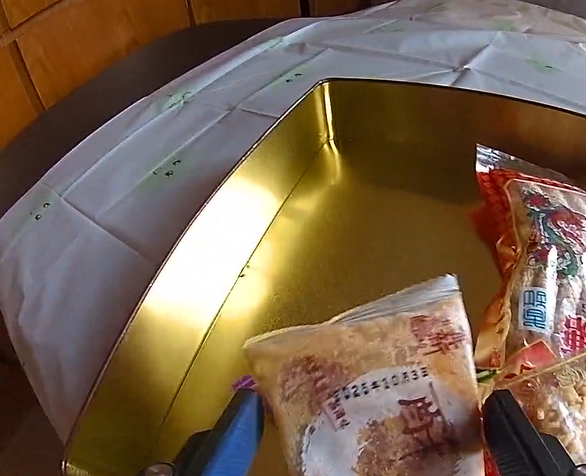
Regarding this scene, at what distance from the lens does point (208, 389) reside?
0.17 metres

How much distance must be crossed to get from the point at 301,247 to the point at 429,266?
7.0 cm

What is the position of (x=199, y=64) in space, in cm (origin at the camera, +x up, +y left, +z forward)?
(23.6, 13.5, 49.3)

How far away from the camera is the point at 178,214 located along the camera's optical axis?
0.872 feet

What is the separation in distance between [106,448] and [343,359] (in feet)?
0.33

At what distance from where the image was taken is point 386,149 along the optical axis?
0.27 metres

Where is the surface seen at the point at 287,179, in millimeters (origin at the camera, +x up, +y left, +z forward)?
(36, 4, 243)

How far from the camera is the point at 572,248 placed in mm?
152

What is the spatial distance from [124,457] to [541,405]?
0.16 m

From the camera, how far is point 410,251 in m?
0.20

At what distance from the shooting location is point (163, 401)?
0.16 m

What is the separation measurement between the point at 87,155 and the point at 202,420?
32.5 cm

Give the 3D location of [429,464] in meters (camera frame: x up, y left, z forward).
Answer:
(-0.062, -0.036, 0.090)

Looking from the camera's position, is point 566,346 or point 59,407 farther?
point 59,407

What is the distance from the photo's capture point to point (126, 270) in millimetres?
238

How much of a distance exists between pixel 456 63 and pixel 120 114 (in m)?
0.38

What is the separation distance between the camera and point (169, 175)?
303mm

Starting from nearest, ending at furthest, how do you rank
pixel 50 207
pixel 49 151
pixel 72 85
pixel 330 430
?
pixel 330 430 → pixel 50 207 → pixel 49 151 → pixel 72 85

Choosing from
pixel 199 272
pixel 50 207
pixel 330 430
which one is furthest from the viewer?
pixel 50 207

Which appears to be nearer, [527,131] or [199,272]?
[199,272]

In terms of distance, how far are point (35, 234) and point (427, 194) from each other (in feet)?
1.04

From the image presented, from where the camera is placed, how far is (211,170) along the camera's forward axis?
0.970 feet

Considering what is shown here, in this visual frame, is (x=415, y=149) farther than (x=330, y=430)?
Yes
